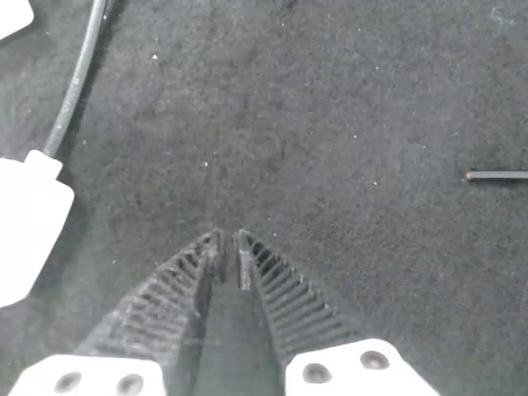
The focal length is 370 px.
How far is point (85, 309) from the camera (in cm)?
14.9
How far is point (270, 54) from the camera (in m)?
0.145
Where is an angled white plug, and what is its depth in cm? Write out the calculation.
Pixel: (35, 201)
Edge pixels: (37, 151), (37, 278)
Span in pixels = 278 − 151 = 127 px
True span ≈ 5.0 cm
Depth = focal length × true span / span in pixels = 370 × 5.0 / 127 = 14.6 cm
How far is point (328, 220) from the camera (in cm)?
14.3
